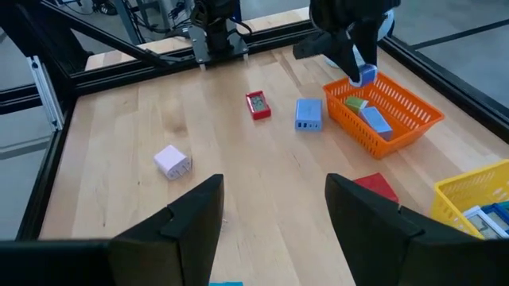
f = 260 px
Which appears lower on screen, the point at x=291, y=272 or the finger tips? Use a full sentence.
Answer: In the image, the point at x=291, y=272 appears lower than the finger tips.
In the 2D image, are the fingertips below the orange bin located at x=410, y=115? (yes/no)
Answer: Yes.
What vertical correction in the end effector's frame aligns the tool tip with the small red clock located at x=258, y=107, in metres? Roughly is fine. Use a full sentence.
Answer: The gripper's vertical error to the small red clock located at x=258, y=107, expressed in its own frame, is 0.06 metres down.
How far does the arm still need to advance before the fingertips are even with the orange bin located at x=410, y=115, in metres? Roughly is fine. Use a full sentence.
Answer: For the fingertips to be even with the orange bin located at x=410, y=115, the arm must advance 0.32 metres.
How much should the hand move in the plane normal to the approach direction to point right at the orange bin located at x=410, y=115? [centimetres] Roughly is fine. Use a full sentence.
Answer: Aligning the claw with the orange bin located at x=410, y=115 in the tool frame takes 25 centimetres right and 5 centimetres down.
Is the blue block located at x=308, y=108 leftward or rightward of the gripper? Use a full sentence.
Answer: Compared with the jaws, the blue block located at x=308, y=108 is off to the right.
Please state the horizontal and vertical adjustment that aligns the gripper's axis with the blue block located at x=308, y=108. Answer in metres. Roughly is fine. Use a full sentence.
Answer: The alignment correction needed for the blue block located at x=308, y=108 in the gripper's frame is 0.09 metres right and 0.05 metres down.
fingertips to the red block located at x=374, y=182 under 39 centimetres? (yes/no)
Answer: Yes
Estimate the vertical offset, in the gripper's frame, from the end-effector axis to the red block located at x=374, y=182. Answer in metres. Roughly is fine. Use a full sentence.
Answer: The up/down move of the end effector in its own frame that lines it up with the red block located at x=374, y=182 is 0.12 metres down.
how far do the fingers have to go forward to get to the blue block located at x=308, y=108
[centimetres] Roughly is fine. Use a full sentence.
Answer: Depth-wise, along the approach, the blue block located at x=308, y=108 lies in front of the fingers by 35 centimetres.
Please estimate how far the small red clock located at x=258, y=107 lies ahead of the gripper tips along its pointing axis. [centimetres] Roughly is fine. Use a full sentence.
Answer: Ignoring sideways offset, the small red clock located at x=258, y=107 is ahead of the fingertips along the approach axis by 38 centimetres.
